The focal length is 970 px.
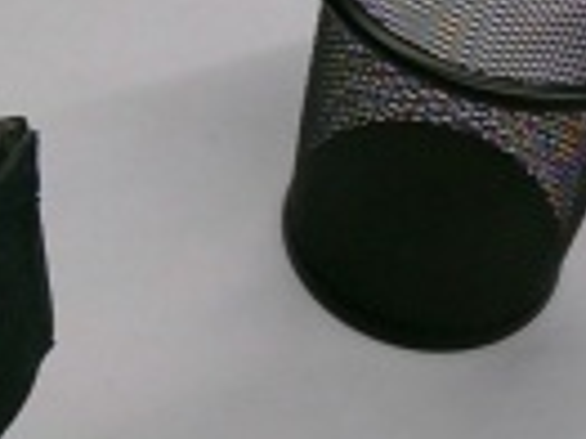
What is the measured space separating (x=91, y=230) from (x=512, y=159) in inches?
4.94

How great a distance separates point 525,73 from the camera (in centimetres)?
27.6

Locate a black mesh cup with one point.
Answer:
(489, 100)

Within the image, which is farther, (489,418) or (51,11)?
(51,11)

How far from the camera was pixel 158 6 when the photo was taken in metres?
0.343

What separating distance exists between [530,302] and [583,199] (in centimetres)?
4.2

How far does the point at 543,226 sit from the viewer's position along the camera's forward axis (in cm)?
22.9

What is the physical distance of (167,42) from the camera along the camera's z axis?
33.1cm

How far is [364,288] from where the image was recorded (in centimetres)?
25.5

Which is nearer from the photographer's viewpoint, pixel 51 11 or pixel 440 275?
pixel 440 275

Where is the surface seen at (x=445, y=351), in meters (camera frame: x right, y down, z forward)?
(0.042, 0.036, 0.262)

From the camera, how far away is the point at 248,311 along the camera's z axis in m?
0.265

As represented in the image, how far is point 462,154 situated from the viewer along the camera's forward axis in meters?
0.205

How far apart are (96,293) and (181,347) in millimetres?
28

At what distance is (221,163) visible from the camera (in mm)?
298

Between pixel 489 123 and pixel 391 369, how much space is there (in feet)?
0.286

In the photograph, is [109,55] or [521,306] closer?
[521,306]

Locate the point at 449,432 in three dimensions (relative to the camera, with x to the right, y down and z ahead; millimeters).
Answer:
(40, 54, 247)
